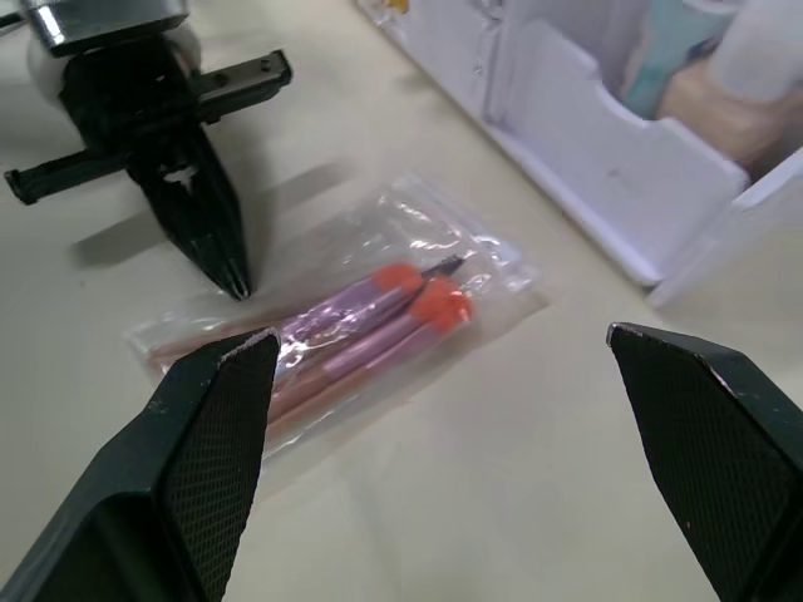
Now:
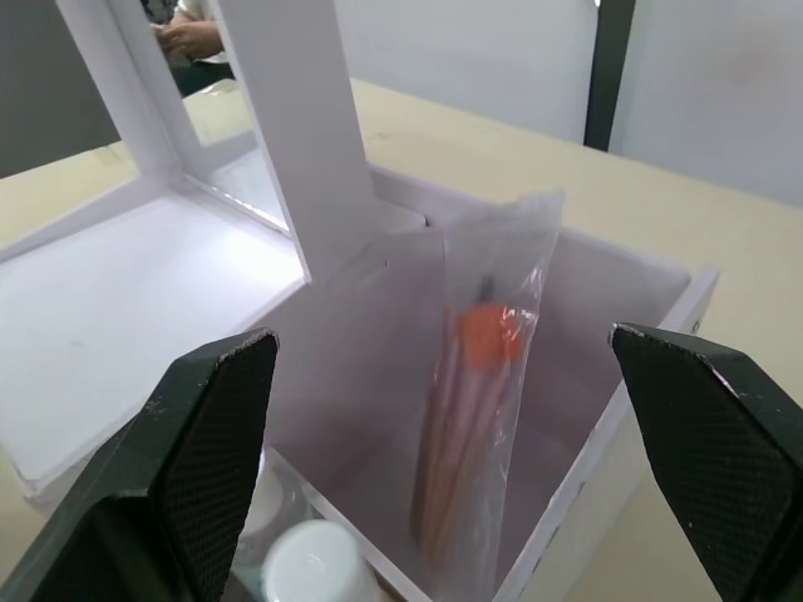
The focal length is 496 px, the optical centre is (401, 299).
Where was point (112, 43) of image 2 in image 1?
out of view
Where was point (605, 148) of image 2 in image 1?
out of view
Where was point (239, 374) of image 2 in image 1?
on the gripper
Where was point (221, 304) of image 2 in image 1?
out of view
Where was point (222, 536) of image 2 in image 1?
on the gripper
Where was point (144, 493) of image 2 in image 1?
on the gripper
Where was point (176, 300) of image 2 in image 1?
out of view
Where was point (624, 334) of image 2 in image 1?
on the gripper
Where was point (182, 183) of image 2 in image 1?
out of view
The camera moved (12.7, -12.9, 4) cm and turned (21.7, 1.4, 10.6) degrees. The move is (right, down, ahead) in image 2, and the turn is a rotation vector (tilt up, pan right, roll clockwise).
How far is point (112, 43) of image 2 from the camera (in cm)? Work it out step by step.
Match in image 1: out of view, so can't triangulate
Estimated depth ≈ 23.5 cm
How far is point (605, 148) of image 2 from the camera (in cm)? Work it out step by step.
Match in image 1: out of view, so can't triangulate
Estimated depth ≈ 65.0 cm
